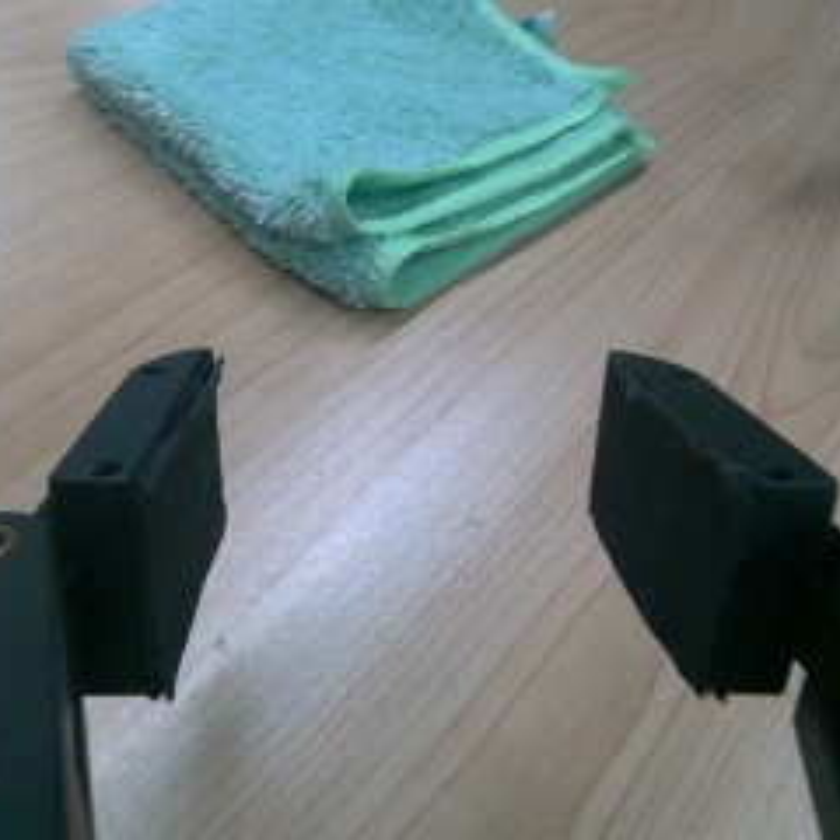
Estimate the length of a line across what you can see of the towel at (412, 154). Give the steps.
Real size ≈ 14.8 cm
Edges: (152, 154), (649, 154)
Apparent size = 649 − 152 = 497 px
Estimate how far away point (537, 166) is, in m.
0.211
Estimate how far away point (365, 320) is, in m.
0.189
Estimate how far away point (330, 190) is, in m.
0.173
